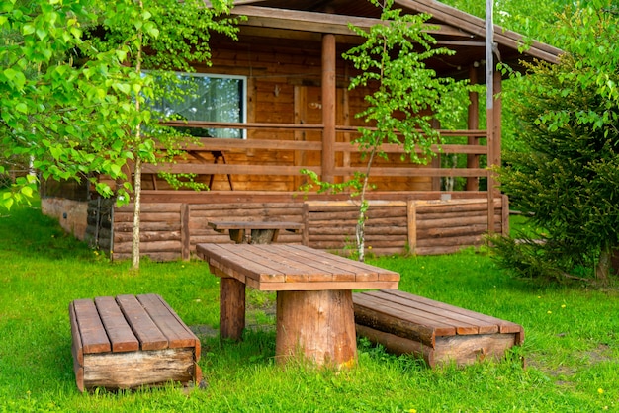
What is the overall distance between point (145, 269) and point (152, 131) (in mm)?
2149

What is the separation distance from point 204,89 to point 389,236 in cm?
510

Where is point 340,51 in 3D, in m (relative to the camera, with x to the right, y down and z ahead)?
(0.68, -3.38, 16.66)

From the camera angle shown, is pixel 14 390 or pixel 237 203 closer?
pixel 14 390

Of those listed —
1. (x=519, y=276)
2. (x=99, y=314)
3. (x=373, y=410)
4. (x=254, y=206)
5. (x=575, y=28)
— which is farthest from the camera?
(x=254, y=206)

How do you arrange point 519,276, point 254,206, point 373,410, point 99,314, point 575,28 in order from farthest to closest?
point 254,206 → point 519,276 → point 575,28 → point 99,314 → point 373,410

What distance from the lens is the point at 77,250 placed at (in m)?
13.8

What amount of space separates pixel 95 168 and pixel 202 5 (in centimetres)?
695

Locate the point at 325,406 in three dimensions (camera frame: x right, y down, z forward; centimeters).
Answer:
(11, 130, 495)

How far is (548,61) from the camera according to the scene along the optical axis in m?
15.4

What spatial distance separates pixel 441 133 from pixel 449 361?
10.5 meters

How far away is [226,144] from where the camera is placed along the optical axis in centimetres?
1351

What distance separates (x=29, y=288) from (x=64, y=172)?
534 cm

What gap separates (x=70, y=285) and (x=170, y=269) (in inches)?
79.0

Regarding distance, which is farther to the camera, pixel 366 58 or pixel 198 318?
pixel 366 58

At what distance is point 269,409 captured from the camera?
4.89 meters

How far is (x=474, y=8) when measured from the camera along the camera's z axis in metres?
31.7

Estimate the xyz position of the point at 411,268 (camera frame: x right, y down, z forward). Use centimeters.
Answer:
(168, 102, 1254)

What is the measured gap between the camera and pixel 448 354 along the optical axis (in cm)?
567

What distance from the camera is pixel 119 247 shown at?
12.6m

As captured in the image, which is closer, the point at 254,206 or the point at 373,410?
the point at 373,410

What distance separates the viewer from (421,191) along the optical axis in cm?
1648

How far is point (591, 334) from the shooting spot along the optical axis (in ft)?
24.9
